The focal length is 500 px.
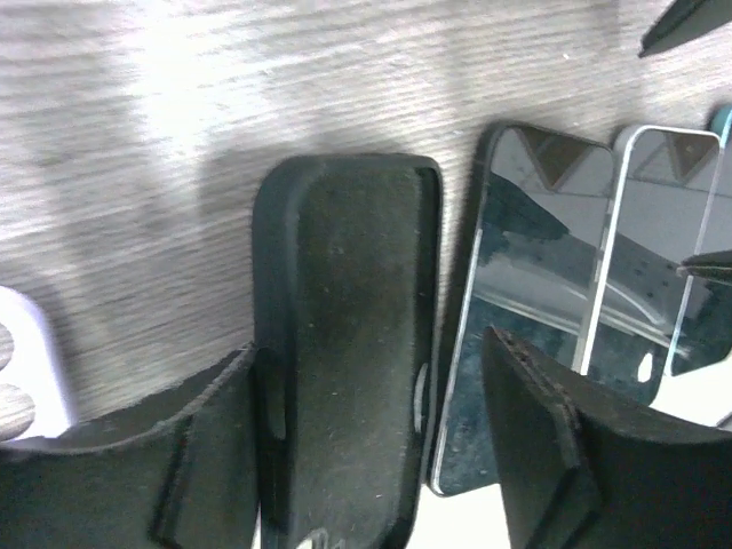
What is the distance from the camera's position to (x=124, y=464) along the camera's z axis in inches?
2.36

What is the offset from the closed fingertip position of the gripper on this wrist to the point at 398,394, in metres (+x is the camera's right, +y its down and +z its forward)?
(0.004, 0.022, 0.019)

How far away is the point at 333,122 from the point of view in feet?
0.474

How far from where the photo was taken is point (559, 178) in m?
0.182

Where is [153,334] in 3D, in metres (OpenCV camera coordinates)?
(-0.057, 0.016, 0.137)

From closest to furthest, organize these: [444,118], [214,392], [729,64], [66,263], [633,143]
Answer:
[214,392]
[66,263]
[444,118]
[633,143]
[729,64]

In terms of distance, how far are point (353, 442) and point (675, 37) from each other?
0.175m

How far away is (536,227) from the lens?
183 millimetres

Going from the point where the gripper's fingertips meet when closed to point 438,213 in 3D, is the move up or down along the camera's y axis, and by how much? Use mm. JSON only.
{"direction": "up", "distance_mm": 39}

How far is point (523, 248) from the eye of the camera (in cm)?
18.3

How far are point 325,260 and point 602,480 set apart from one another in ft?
0.291

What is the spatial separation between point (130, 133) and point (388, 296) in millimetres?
82

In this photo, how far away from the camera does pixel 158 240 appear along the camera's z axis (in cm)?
13.1

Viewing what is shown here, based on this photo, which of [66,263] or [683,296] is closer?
[66,263]

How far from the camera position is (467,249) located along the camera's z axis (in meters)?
0.180

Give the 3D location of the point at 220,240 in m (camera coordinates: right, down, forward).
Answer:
(-0.040, -0.009, 0.139)

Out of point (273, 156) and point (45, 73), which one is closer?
point (45, 73)

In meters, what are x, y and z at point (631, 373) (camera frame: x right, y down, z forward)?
(0.135, 0.050, 0.241)

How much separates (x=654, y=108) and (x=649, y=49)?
47 millimetres

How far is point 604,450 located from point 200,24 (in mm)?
126

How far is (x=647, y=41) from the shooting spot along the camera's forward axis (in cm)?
16.8

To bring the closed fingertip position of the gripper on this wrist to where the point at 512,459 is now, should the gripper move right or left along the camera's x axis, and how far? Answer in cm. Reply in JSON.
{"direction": "right", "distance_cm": 2.7}

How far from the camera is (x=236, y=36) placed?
12.7 cm

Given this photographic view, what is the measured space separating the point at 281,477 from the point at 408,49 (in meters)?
0.134

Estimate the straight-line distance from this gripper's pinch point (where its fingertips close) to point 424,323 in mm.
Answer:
23

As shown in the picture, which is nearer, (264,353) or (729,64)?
(264,353)

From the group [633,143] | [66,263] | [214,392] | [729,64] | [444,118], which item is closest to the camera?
[214,392]
